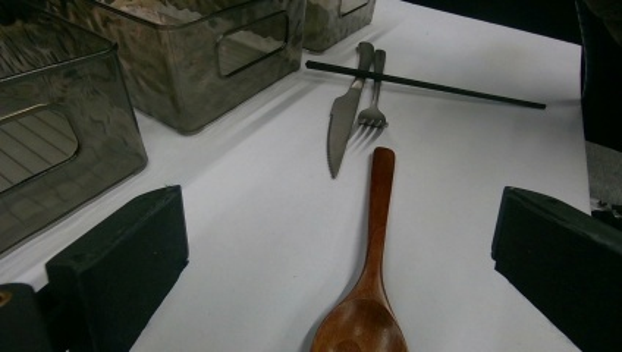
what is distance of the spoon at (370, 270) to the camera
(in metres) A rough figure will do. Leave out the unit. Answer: 0.16
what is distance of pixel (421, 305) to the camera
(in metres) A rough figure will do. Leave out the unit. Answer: 0.16
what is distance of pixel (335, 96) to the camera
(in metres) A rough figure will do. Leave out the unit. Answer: 0.29
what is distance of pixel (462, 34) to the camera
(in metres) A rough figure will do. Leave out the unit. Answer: 0.44
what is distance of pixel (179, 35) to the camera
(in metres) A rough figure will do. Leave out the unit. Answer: 0.18
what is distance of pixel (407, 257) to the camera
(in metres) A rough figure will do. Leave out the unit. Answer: 0.18
